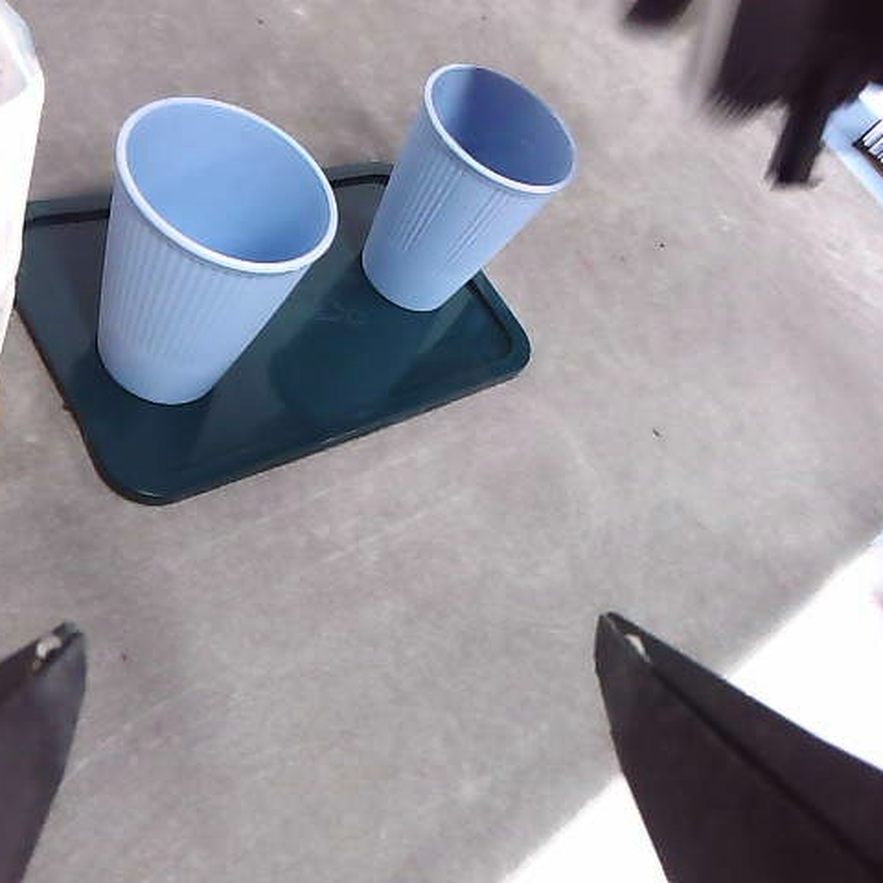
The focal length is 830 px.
Teleop check — nudging the hand 6 inches forward, would it still be short of the tray at pixel (346, 398)? (yes/no)
Answer: yes
